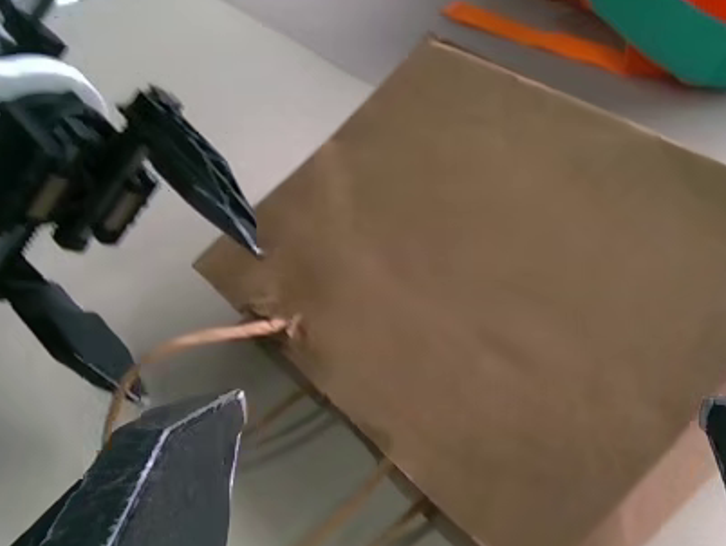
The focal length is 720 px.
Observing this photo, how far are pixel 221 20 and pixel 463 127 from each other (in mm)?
358

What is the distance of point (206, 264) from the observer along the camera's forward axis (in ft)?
1.071

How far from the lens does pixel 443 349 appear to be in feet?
0.833

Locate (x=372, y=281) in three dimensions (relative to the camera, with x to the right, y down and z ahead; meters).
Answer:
(0.004, 0.004, 0.282)

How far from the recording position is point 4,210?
0.875 ft

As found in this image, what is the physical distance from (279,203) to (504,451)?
0.156m

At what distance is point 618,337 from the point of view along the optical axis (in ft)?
0.735

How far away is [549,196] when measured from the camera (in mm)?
261

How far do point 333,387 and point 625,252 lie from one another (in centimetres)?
11.7

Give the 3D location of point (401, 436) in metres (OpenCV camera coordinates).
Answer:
(0.014, 0.058, 0.247)

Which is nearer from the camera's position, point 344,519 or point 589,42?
point 344,519

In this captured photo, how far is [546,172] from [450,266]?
50 millimetres

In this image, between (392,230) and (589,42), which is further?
(589,42)

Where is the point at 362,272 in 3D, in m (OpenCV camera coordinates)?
(0.000, 0.000, 0.286)

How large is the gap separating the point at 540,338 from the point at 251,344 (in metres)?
0.131

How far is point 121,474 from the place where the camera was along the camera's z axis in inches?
2.81

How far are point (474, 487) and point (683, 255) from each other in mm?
102

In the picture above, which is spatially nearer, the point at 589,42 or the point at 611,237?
the point at 611,237

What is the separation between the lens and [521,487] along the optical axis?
219 mm

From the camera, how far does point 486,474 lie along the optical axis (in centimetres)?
22.7

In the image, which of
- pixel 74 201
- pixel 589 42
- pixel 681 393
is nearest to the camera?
pixel 681 393

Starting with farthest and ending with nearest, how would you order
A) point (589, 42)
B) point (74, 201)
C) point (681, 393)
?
1. point (589, 42)
2. point (74, 201)
3. point (681, 393)

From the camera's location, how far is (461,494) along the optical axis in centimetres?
22.7
